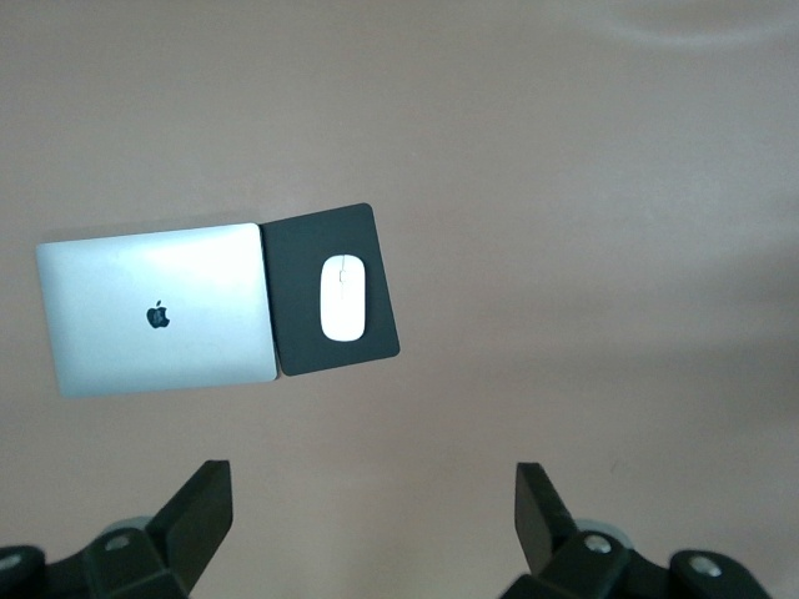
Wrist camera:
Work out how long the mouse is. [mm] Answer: 113 millimeters
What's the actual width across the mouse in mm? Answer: 58 millimeters
